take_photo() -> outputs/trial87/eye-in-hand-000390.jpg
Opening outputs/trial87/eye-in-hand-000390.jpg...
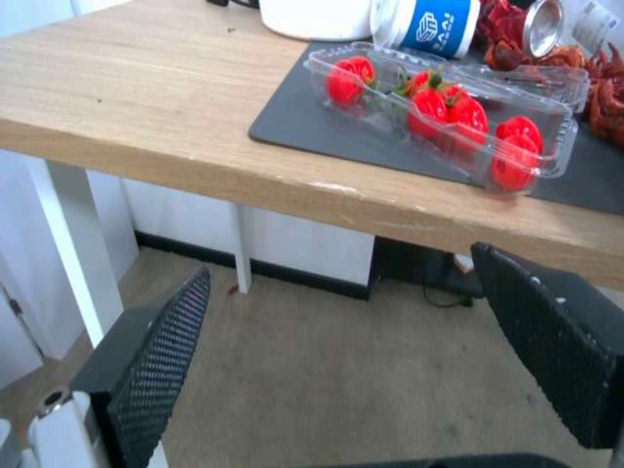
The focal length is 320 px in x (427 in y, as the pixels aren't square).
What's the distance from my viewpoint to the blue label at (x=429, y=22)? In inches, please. around 14.7in
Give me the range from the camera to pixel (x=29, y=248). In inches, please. around 31.3in
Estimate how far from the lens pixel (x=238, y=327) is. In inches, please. around 40.0in
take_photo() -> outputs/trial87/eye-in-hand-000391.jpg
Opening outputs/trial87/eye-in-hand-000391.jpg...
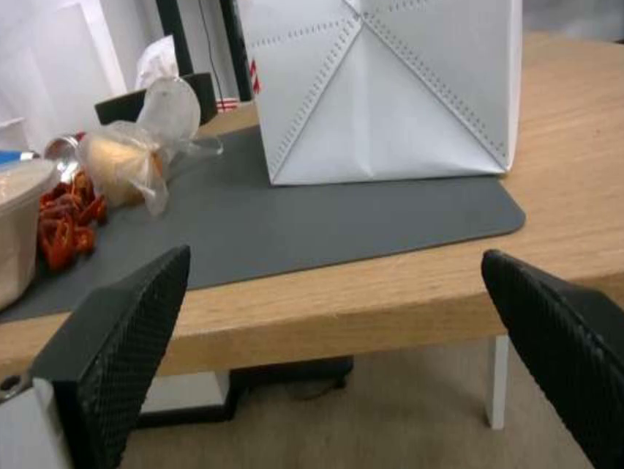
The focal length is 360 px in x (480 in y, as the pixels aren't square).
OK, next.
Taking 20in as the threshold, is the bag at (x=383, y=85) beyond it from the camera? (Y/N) N
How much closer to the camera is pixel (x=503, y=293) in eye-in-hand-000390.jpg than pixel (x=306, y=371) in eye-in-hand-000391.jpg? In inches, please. 41.0in
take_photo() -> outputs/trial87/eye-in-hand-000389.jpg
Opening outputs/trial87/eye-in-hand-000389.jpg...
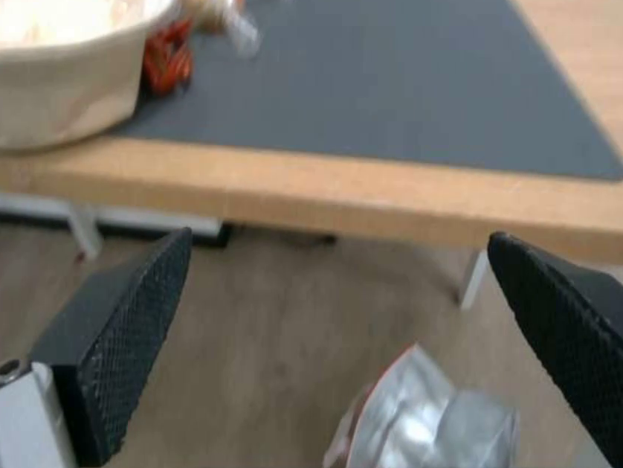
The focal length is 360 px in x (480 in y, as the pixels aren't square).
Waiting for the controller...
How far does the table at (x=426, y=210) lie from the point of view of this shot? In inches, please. around 8.4in
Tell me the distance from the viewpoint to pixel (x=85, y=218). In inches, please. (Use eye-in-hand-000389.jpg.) around 45.2in
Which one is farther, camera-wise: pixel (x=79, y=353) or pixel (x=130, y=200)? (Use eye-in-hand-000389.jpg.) pixel (x=130, y=200)
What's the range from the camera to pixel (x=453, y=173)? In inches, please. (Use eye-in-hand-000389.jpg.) around 9.2in
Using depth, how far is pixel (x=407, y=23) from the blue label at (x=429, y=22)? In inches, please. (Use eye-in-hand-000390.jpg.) around 1.0in
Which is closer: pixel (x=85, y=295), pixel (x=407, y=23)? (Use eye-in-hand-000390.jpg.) pixel (x=407, y=23)
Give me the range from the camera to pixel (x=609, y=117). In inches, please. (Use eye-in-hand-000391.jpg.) around 10.0in
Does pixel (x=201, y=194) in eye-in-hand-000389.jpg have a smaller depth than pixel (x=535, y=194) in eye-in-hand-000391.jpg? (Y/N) N
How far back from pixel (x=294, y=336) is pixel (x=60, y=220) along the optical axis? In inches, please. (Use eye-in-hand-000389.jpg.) around 8.6in
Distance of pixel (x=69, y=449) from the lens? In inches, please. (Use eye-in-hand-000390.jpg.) around 2.4in
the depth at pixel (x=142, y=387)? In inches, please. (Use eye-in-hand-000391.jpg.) around 3.3in
